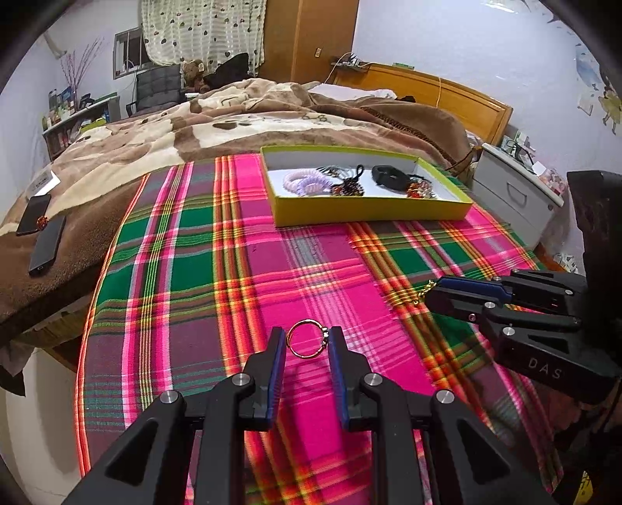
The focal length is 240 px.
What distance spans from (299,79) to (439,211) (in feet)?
6.344

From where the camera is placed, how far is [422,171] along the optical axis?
365 millimetres

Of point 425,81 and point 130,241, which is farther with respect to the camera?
point 425,81

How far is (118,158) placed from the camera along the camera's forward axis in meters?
0.441

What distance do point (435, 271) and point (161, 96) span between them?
2490 mm

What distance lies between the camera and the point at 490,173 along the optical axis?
0.684 meters

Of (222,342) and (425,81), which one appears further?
(425,81)

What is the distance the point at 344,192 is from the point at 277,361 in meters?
0.216

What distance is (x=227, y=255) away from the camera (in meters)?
0.198

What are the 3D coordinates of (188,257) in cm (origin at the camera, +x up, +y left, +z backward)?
(1.3, 10.5, -19.1)

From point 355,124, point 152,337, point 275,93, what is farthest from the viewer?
point 275,93

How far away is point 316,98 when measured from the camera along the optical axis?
118.7cm

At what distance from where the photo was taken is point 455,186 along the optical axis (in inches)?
11.99

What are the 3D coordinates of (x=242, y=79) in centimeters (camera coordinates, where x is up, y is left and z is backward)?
(187.6, 64.4, -170.7)

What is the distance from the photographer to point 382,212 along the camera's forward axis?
9.83 inches

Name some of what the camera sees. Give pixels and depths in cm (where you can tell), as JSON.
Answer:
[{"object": "brown blanket", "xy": [233, 128], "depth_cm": 61.5}, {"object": "black band", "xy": [386, 175]}, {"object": "plaid cloth", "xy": [194, 272], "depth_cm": 18.1}, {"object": "grey nightstand", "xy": [512, 194]}, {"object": "thin gold ring", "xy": [306, 321]}, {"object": "yellow-green box", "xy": [369, 214], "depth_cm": 24.7}]

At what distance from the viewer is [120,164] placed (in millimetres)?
425

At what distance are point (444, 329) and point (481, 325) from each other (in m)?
0.060
